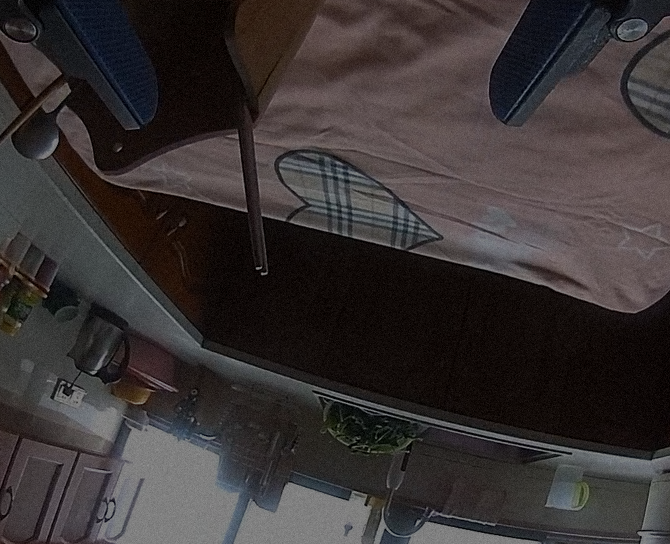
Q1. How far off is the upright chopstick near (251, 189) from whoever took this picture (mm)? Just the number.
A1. 204

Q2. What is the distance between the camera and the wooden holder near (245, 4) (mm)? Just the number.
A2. 176

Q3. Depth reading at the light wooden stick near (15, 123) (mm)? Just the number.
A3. 227

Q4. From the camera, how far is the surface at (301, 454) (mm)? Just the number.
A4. 1665

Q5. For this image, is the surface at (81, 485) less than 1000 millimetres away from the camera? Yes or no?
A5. No

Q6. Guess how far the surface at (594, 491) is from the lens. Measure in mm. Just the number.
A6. 1504

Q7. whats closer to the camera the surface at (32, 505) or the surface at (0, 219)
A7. surface at (0, 219)

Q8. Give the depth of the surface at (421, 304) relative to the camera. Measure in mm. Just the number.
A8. 1339

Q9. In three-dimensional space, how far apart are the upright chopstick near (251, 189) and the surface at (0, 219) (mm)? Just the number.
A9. 923

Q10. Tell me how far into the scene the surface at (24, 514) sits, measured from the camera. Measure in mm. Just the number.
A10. 962

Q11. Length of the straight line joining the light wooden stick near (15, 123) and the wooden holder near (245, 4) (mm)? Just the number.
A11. 173

